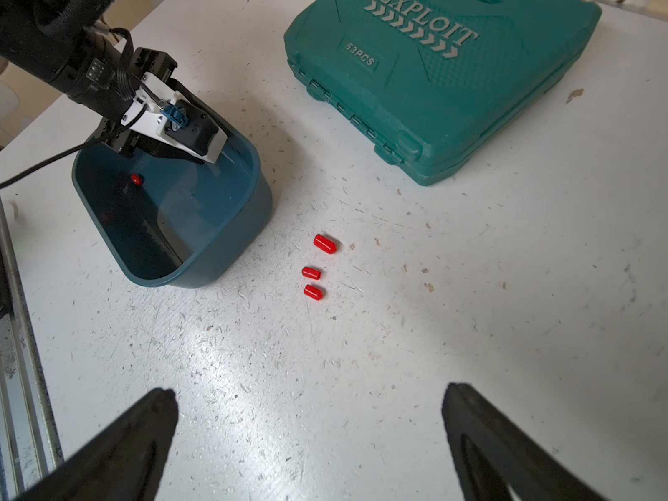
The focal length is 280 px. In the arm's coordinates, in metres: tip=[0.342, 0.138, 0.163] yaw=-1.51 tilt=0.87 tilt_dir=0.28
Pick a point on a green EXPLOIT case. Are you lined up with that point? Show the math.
Green EXPLOIT case: at (429, 74)
Where the gripper would land, going straight down: (350, 381)
Error right in the image ≈ 0.088 m
Error up in the image ≈ 0.237 m
Image right, in the arm's axes = (cos(yaw), sin(yaw)) = (cos(-1.51), sin(-1.51)) = (0.061, -0.998)
Image up, in the arm's axes = (-sin(yaw), cos(yaw)) = (0.998, 0.061)
Move = error right × image right + error up × image up = 0.088 × (0.061, -0.998) + 0.237 × (0.998, 0.061) = (0.242, -0.073) m
New position = tip + move = (0.342, 0.138) + (0.242, -0.073) = (0.584, 0.065) m
Length of the move = √(0.242² + (-0.073)²) = 0.253 m
Lined up (within 0.02 m)? 0.253 ≥ 0.02, so no
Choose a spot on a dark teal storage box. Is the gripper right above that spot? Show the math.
Dark teal storage box: at (178, 225)
Where the gripper would land, going straight down: (350, 381)
Error right in the image ≈ -0.200 m
Error up in the image ≈ 0.158 m
Image right, in the arm's axes = (cos(yaw), sin(yaw)) = (cos(-1.51), sin(-1.51)) = (0.061, -0.998)
Image up, in the arm's axes = (-sin(yaw), cos(yaw)) = (0.998, 0.061)
Move = error right × image right + error up × image up = -0.200 × (0.061, -0.998) + 0.158 × (0.998, 0.061) = (0.145, 0.209) m
New position = tip + move = (0.342, 0.138) + (0.145, 0.209) = (0.487, 0.347) m
Length of the move = √(0.145² + 0.209²) = 0.254 m
Lined up (within 0.02 m)? 0.254 ≥ 0.02, so no
